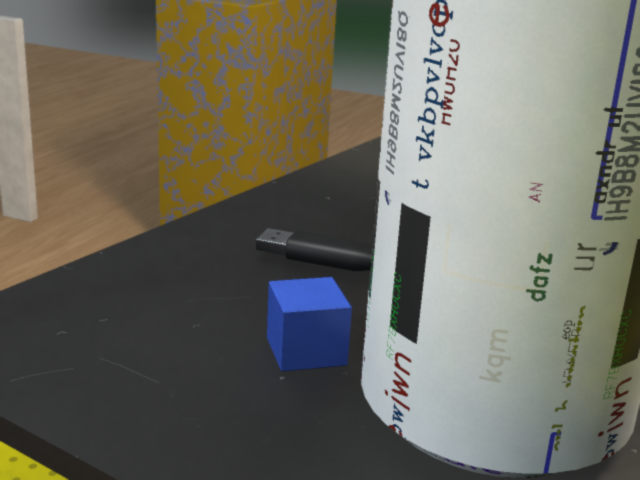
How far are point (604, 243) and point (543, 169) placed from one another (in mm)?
22

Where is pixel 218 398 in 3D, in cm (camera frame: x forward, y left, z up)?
(23.9, 2.8, -4.3)

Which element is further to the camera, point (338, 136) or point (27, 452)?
point (338, 136)

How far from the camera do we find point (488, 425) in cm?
20.3

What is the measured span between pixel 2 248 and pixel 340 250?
263.1 cm

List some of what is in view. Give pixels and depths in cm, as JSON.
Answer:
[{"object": "USB stick", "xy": [317, 249], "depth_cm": 31.9}]

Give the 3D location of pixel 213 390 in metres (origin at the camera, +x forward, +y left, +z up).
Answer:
(0.243, 0.029, -0.042)

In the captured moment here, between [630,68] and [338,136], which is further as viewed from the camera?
[338,136]

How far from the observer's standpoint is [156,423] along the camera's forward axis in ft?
0.745

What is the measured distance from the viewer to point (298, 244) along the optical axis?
321 millimetres

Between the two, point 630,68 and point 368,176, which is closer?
point 630,68

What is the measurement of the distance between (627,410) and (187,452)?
10.8cm

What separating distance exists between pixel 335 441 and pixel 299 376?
3.2 cm

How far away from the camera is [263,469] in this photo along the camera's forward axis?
21.2 centimetres

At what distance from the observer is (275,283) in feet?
0.858

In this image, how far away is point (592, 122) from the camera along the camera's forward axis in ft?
0.570

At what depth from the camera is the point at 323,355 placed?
255mm

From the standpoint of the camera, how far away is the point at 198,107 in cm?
262.2
